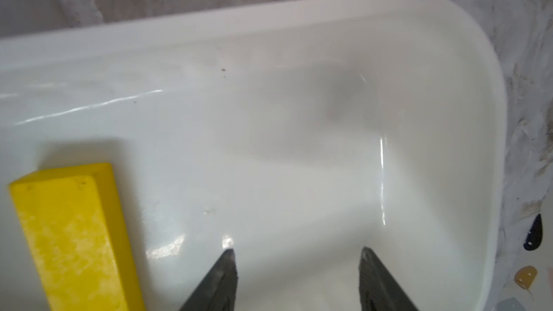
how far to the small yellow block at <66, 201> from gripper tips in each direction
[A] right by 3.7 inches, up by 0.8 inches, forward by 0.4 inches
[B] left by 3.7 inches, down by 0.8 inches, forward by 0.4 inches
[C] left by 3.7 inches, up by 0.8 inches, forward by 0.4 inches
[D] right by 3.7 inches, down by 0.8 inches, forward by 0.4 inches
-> C
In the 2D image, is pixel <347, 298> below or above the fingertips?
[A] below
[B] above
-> A
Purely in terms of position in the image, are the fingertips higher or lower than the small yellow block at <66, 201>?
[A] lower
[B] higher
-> A
